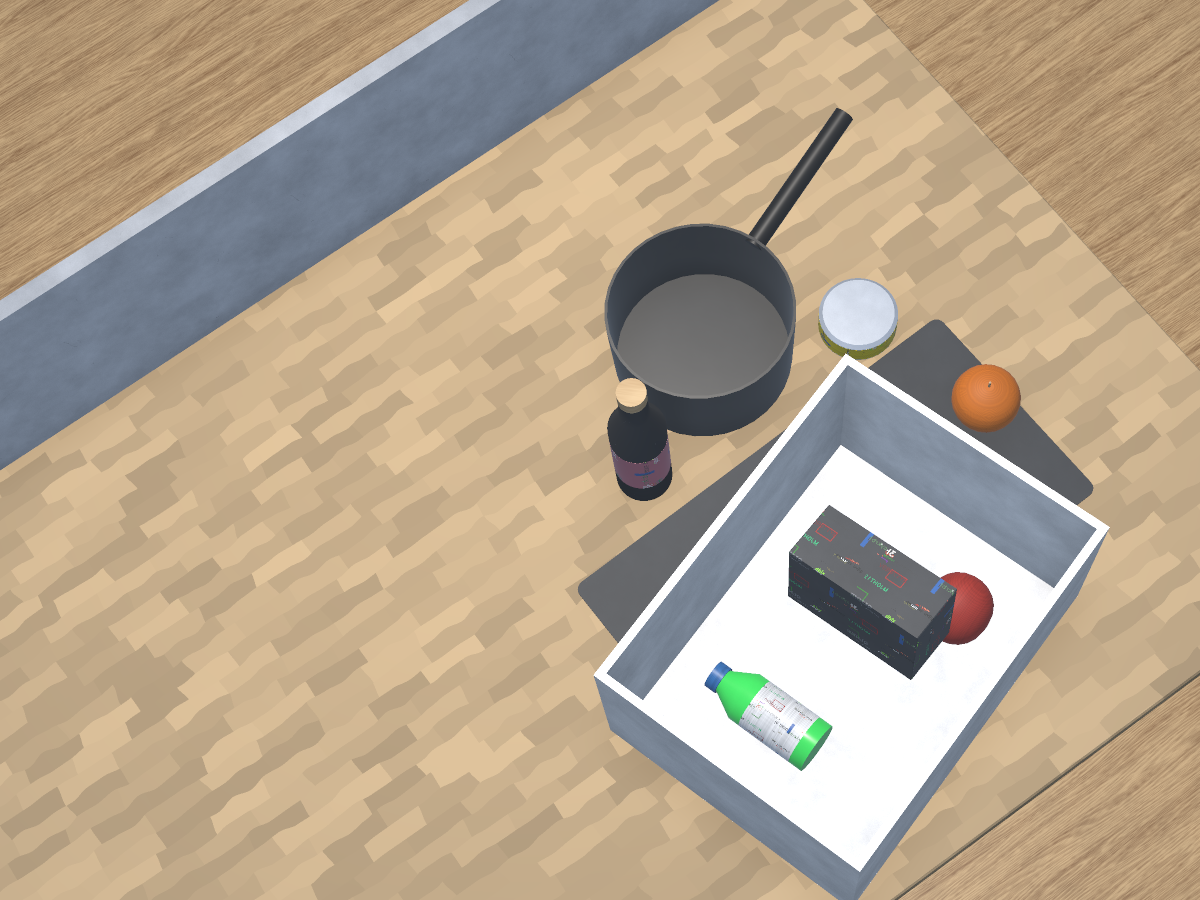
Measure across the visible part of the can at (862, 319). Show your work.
True size ~ 8.4 cm
Edges: (818, 319), (897, 319)
Apparent size = 897 - 818 = 79 px
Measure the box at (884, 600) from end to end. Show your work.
True size ~ 17.1 cm
Edges: (798, 542), (942, 640)
Apparent size = sqrt((942 - 798)**2 + (640 - 542)**2) = 174 px
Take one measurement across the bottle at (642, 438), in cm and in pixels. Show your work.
True size ~ 5.8 cm
Edges: (610, 444), (667, 434)
Apparent size = sqrt((667 - 610)**2 + (444 - 434)**2) = 58 px
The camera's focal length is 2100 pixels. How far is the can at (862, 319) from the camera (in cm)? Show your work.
Depth = focal length * true size / apparent size = 2100 * 8.4 / 79 = 223.3 cm
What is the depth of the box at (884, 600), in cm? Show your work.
Depth = focal length * true size / apparent size = 2100 * 17.1 / 174 = 206.4 cm
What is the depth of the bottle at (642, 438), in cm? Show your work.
Depth = focal length * true size / apparent size = 2100 * 5.8 / 58 = 210.0 cm
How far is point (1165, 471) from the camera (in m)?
2.20
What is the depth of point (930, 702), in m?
2.13
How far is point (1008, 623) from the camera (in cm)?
215.0
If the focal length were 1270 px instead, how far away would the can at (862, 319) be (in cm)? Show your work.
Depth = focal length * true size / apparent size = 1270 * 8.4 / 79 = 135.0 cm
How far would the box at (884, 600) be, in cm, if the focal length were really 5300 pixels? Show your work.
Depth = focal length * true size / apparent size = 5300 * 17.1 / 174 = 520.9 cm
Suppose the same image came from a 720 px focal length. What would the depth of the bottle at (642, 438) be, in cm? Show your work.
Depth = focal length * true size / apparent size = 720 * 5.8 / 58 = 72.0 cm
